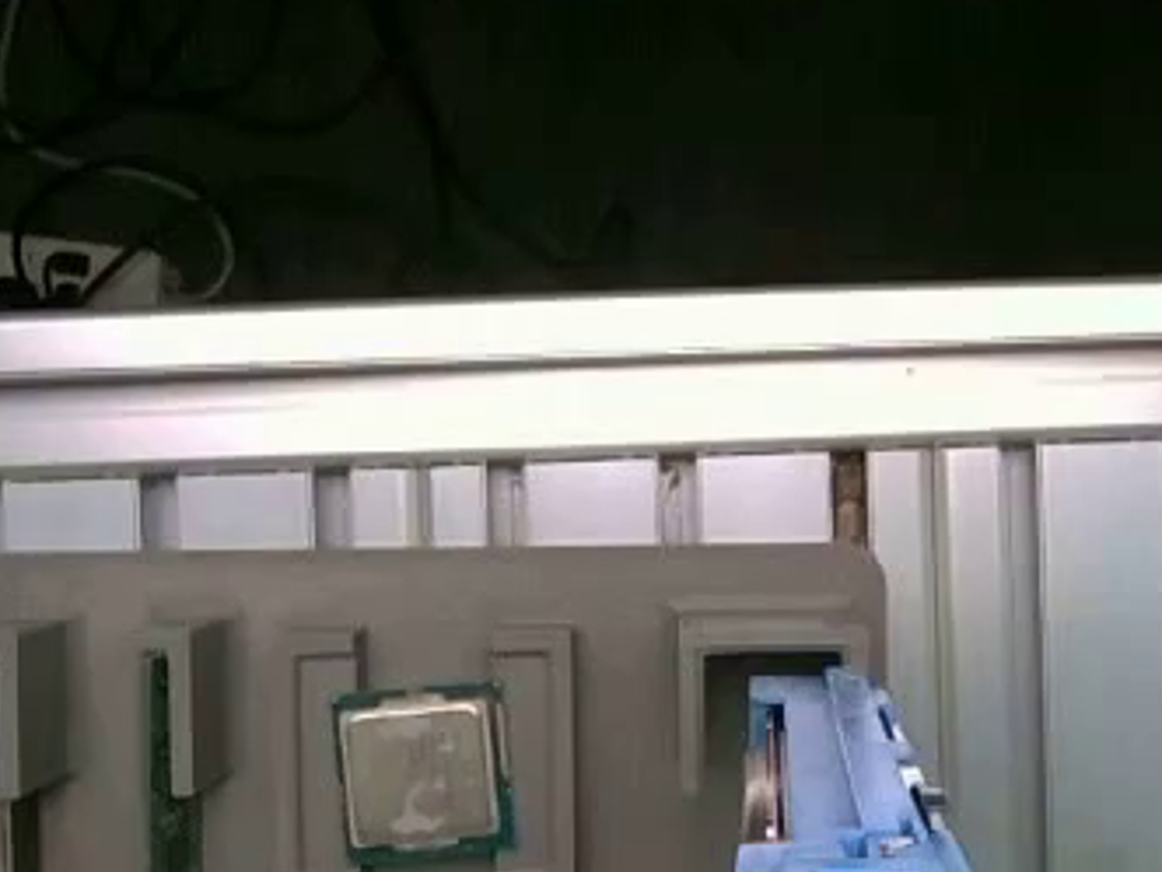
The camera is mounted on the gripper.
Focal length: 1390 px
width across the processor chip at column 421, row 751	35mm
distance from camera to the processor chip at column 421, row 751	300mm
